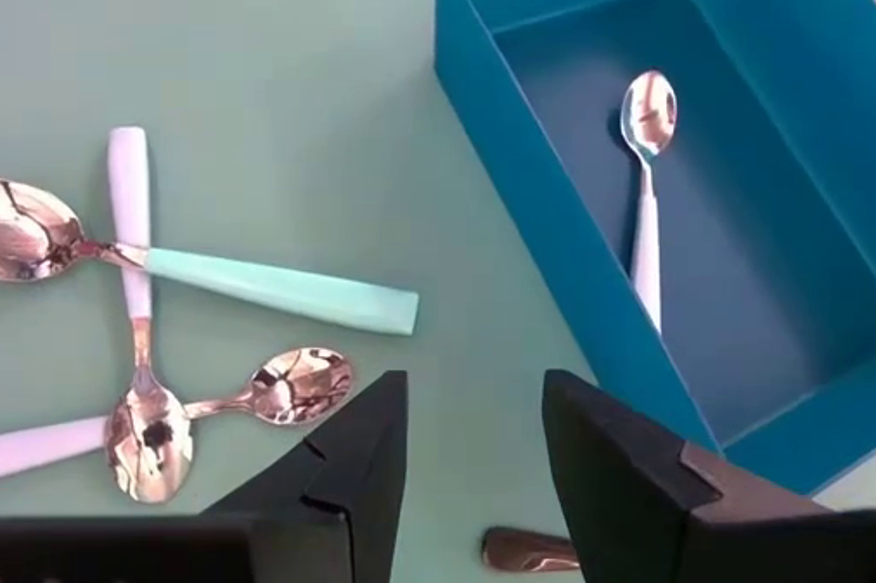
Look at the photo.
I'm the arm. In my wrist camera, how far is the blue tray near <824, 168> above or below where I'm pointing? Give it in cm.
2.0 centimetres up

does the tool need to go right to center on the blue tray near <824, 168>
Reply YES or NO.
YES

Would moving the gripper 30 centimetres in its pointing direction leave it still before the blue tray near <824, 168>? Reply YES or NO.
NO

